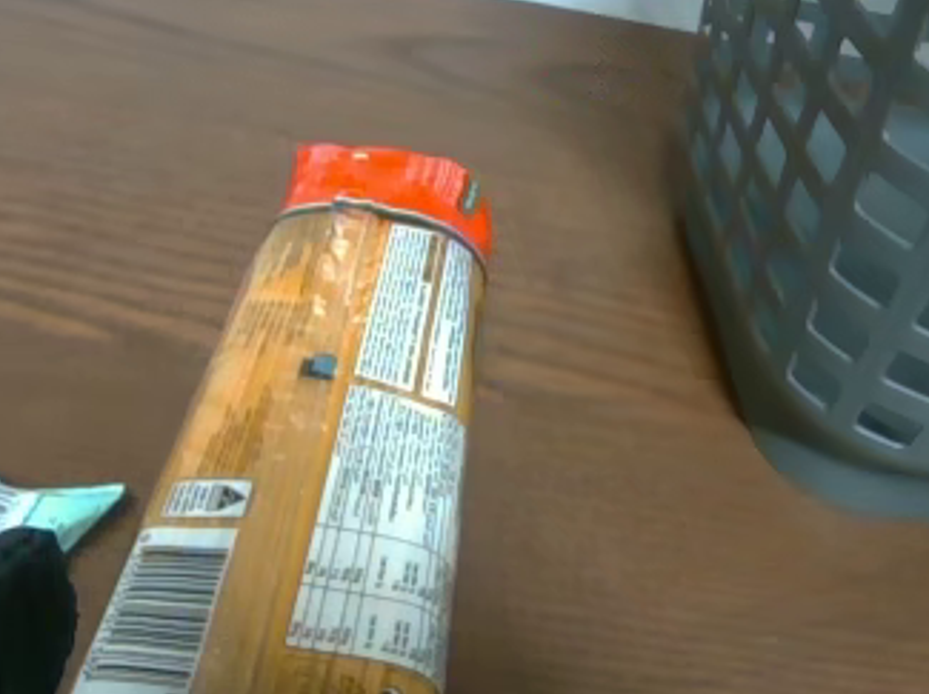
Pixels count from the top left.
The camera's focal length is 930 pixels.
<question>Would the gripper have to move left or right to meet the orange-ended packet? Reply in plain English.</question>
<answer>For the orange-ended packet, it's left.</answer>
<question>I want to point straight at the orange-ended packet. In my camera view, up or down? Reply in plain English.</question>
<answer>Go down.</answer>
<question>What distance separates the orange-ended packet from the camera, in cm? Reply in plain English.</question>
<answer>About 20.5 cm.</answer>
